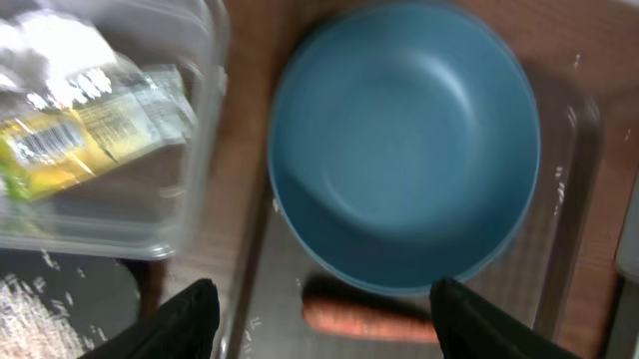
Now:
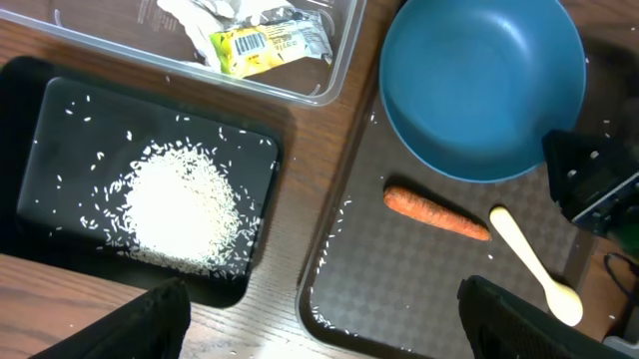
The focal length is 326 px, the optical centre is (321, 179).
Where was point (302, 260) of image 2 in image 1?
out of view
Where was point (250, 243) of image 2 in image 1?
out of view
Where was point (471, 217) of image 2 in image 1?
[417, 315]
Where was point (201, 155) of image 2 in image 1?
[18, 296]
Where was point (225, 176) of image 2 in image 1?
[64, 320]
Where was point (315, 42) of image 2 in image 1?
[170, 123]
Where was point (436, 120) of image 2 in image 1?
[361, 198]
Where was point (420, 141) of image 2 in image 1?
[343, 233]
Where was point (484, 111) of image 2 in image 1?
[419, 178]
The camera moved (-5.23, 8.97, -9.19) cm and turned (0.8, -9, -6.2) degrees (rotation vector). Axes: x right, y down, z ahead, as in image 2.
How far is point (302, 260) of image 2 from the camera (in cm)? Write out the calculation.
Same point in image 1: out of view, so can't triangulate
Depth by eye ≈ 36.0 cm
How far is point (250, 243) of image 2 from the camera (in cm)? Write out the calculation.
Same point in image 1: out of view, so can't triangulate
Depth by eye ≈ 35.4 cm
